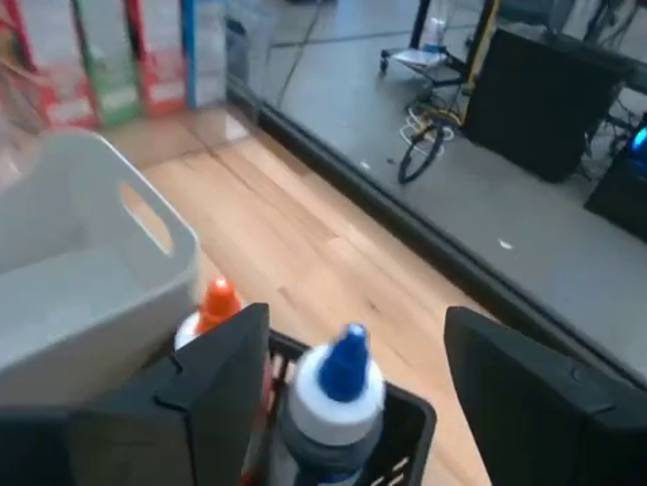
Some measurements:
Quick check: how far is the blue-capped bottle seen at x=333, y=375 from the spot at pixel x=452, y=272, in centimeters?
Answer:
20.6 cm
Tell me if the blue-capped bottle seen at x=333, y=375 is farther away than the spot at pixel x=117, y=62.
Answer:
No
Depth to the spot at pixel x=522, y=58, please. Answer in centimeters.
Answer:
198.9 cm
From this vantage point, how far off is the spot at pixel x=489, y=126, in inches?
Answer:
86.5 in
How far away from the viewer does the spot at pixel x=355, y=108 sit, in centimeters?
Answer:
244.1 cm
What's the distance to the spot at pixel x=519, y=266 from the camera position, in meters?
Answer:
1.644 m
